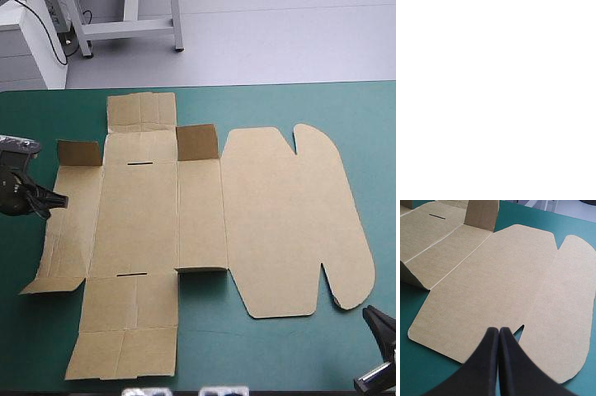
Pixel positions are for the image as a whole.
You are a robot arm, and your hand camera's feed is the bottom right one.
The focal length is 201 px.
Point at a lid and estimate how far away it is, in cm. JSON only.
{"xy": [489, 281], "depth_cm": 40.8}
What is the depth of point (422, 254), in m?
0.462
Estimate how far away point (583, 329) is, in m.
0.335
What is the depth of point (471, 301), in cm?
36.3
